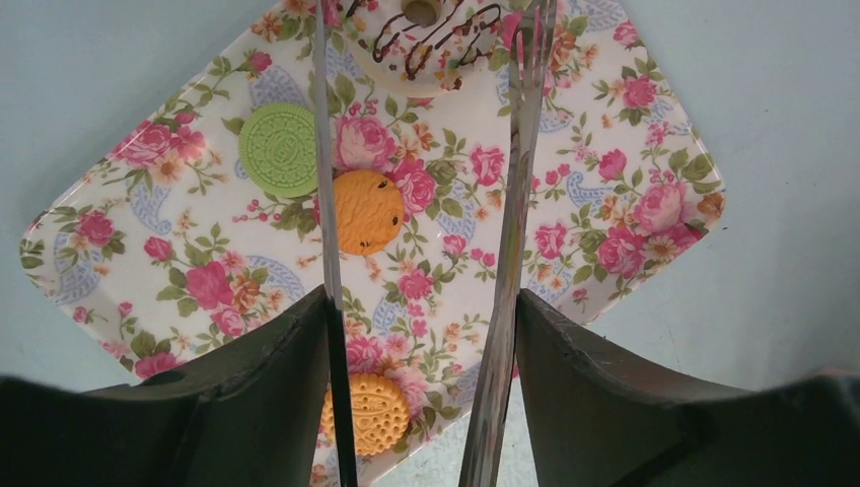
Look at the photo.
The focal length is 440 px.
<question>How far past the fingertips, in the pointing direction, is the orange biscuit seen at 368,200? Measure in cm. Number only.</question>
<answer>7.2</answer>
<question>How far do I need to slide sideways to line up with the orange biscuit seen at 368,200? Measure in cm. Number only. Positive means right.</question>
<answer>-2.9</answer>
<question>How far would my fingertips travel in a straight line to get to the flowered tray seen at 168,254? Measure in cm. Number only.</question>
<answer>15.1</answer>
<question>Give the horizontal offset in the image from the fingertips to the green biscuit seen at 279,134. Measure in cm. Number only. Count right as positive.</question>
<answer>-7.0</answer>
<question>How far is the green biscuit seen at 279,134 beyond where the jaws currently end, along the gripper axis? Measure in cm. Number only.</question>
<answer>9.0</answer>
